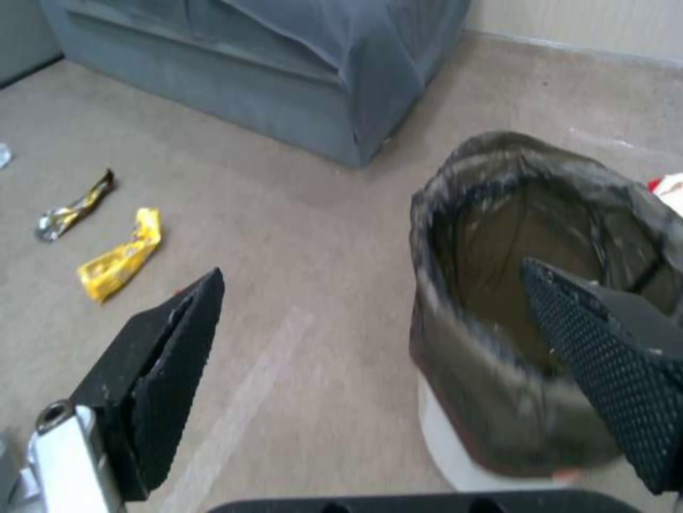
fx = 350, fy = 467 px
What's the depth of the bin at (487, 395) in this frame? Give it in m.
0.283
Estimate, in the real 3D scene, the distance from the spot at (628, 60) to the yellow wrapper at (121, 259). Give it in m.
1.502
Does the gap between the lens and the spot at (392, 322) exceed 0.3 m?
Yes
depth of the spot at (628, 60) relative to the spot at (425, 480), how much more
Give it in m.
0.657
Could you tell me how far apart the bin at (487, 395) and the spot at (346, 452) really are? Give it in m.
0.259
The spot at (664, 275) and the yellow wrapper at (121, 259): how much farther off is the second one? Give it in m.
0.371
